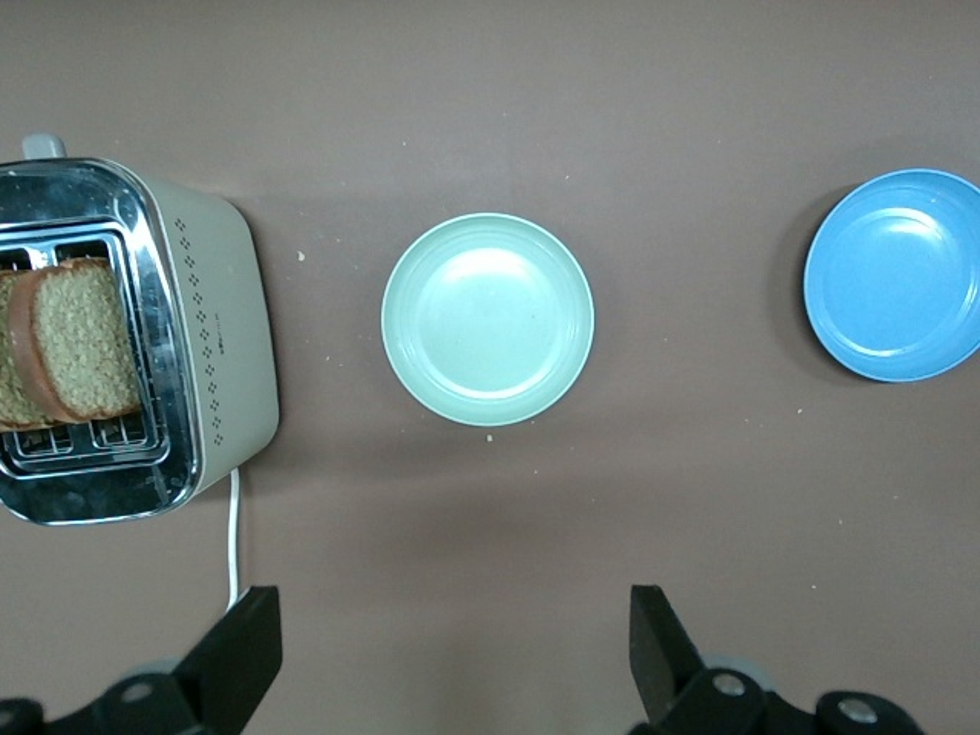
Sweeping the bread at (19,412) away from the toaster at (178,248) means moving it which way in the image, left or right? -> left
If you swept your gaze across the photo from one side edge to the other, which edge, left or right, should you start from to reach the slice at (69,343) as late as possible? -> right
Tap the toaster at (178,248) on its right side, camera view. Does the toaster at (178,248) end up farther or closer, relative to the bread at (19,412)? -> closer
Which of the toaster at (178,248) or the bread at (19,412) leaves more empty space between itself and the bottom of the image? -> the toaster
